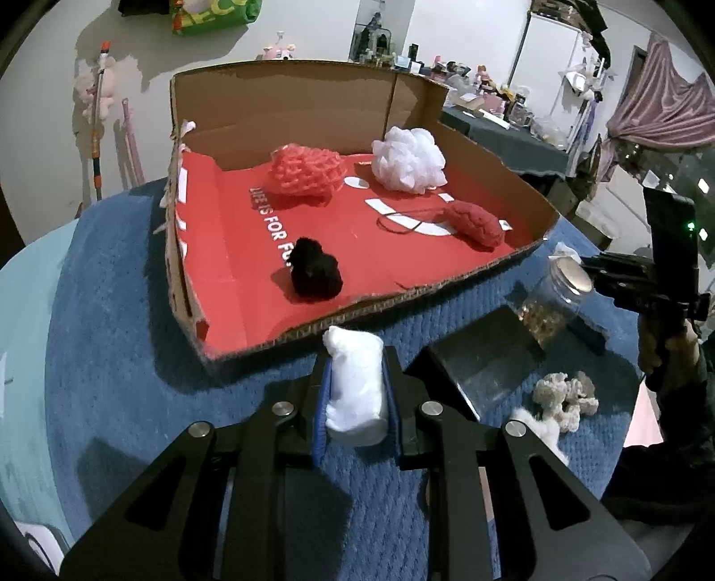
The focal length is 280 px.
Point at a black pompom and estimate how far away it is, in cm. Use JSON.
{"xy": [313, 275], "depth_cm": 17.6}
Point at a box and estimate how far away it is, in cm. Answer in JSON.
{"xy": [246, 110], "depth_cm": 25.0}
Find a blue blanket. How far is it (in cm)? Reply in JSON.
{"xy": [142, 359], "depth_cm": 13.6}
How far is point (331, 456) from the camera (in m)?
0.13
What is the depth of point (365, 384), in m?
0.10
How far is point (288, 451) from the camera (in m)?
0.07
